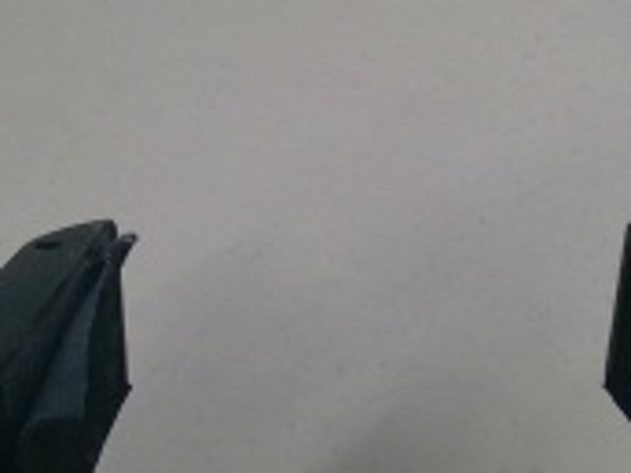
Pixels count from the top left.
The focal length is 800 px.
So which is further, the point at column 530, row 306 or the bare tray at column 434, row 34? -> The bare tray at column 434, row 34.
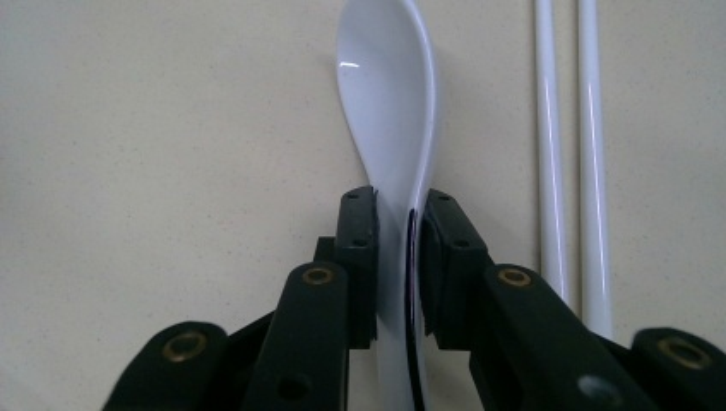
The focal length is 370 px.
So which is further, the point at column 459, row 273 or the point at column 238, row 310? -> The point at column 238, row 310.
